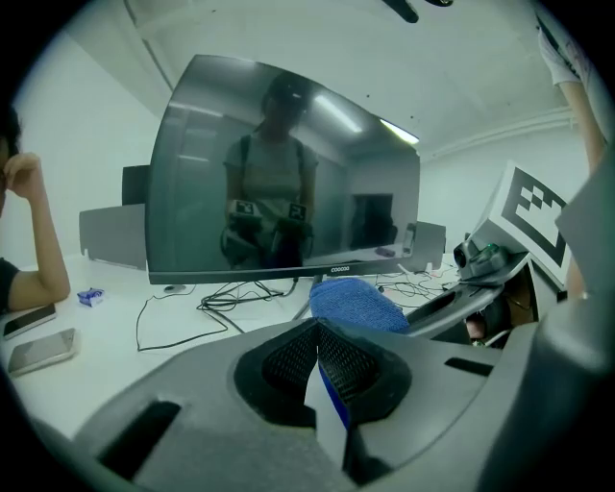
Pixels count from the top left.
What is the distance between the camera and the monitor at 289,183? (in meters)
It's about 0.211 m away.

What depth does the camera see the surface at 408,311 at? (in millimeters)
Approximately 304 mm.

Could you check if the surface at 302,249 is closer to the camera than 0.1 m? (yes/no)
no

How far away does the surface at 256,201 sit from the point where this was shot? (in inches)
It's roughly 7.6 in from the lens.

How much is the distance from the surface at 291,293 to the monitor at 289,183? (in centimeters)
They're about 28.5 cm apart.

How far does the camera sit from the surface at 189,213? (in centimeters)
Around 15.3 cm.

